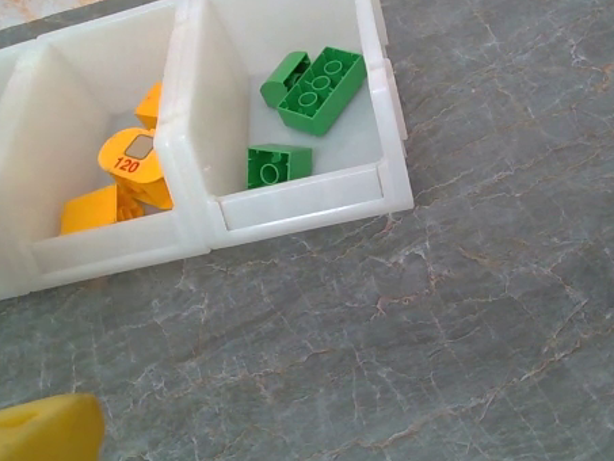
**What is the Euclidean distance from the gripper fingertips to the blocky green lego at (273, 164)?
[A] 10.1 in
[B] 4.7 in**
[A]

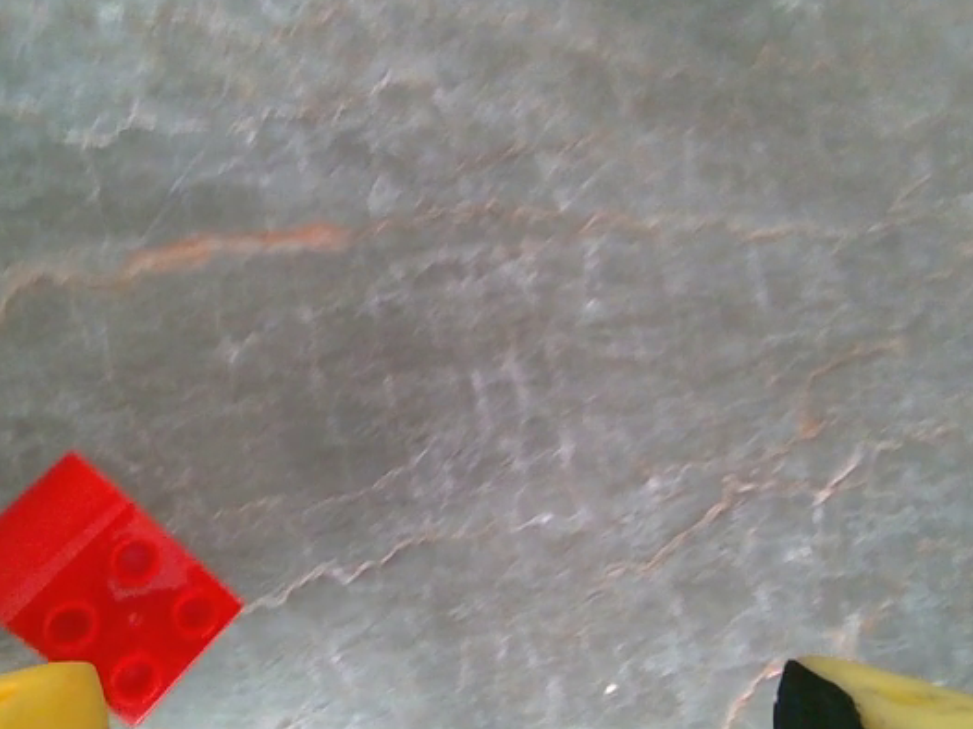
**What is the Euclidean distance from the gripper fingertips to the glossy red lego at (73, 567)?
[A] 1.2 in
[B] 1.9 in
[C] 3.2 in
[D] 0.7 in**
[C]

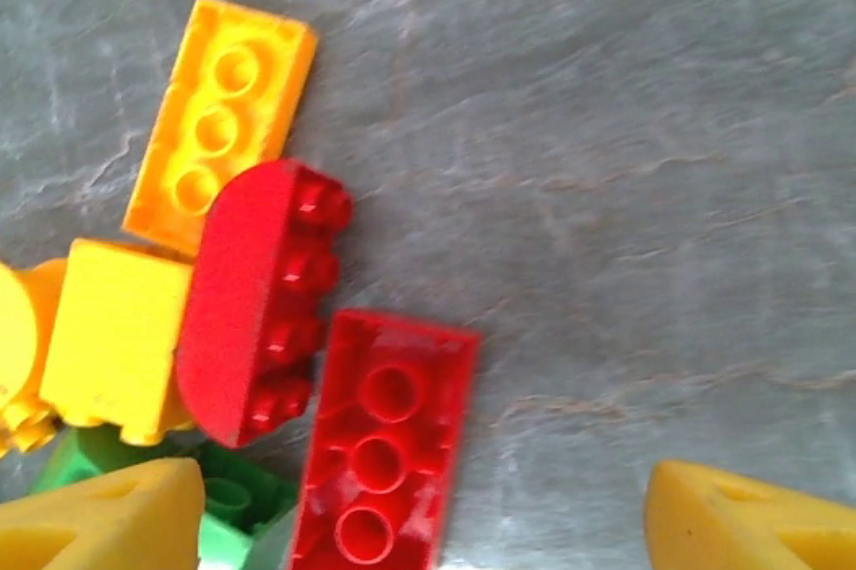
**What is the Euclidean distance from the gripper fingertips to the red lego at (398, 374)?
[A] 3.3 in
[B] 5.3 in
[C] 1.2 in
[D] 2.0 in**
[D]

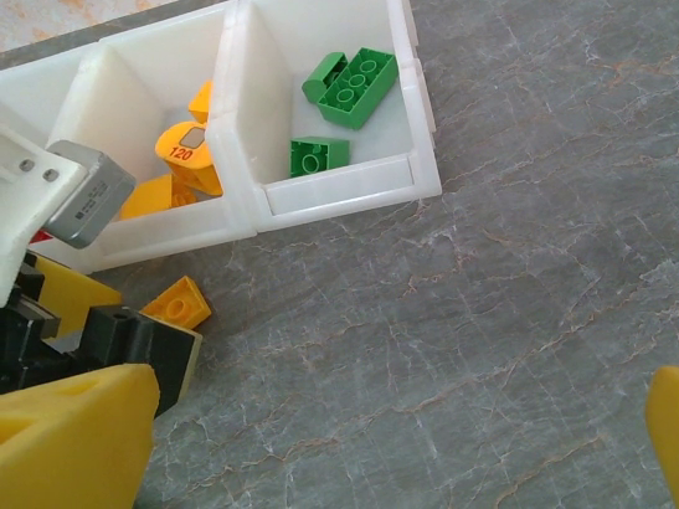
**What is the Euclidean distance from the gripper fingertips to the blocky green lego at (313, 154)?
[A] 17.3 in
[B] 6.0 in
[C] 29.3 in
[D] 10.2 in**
[D]

